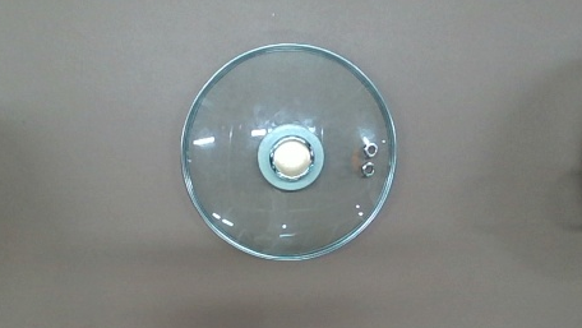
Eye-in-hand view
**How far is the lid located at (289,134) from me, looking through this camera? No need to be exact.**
21in

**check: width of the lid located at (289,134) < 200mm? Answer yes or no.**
no

